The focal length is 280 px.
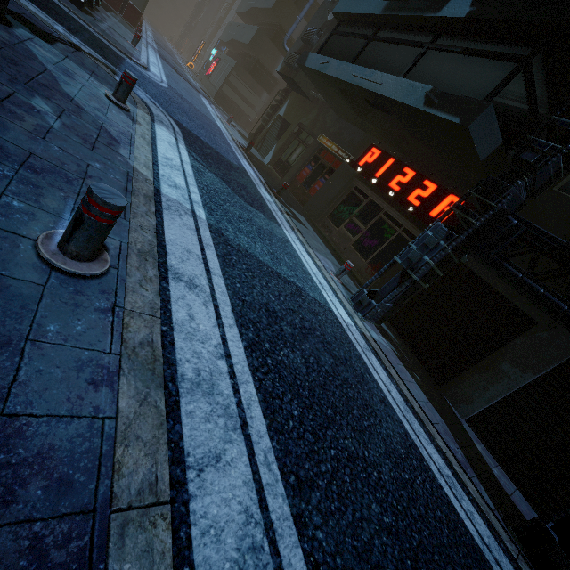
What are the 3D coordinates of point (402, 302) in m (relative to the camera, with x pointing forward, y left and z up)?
(6.77, -2.78, -0.41)

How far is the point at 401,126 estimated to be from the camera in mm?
7957

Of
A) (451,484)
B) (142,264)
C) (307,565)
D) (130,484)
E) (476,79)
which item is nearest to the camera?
(130,484)

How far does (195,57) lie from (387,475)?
44.5 m

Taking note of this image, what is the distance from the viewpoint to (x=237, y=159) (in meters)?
10.7

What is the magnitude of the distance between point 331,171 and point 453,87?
6.57 metres

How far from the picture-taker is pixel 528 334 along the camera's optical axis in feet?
19.9

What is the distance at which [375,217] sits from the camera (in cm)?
1033

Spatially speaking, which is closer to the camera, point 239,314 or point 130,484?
point 130,484

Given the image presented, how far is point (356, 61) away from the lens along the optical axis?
30.0 ft

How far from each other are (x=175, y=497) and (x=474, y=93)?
8.03 metres

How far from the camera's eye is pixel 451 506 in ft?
11.1

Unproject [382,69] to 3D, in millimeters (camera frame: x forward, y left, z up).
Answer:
(8125, -2780, 6157)

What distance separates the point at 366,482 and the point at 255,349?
5.21ft

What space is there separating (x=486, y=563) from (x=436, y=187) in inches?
324

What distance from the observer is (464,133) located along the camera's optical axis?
560 cm

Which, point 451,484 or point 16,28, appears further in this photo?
point 16,28

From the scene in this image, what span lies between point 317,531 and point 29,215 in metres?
3.03

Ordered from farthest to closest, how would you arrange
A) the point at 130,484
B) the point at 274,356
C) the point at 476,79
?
the point at 476,79
the point at 274,356
the point at 130,484

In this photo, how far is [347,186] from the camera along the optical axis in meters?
11.6

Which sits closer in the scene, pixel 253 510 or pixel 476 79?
pixel 253 510

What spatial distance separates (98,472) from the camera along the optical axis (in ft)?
4.38

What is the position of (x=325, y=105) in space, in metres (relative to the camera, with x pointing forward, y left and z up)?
(14.35, -2.04, 9.04)
